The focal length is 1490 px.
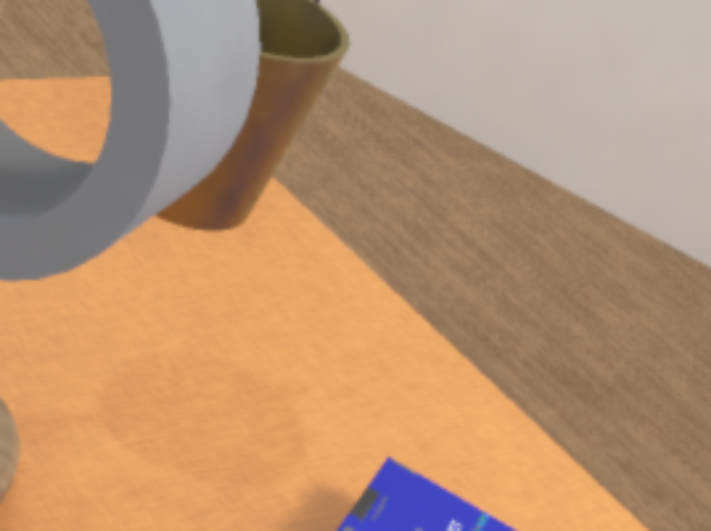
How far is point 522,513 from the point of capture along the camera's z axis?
0.66 m

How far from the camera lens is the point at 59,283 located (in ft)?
2.22

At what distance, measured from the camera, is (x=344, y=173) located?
95.16 inches

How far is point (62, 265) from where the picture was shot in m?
0.34

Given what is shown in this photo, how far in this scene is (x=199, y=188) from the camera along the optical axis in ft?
1.69
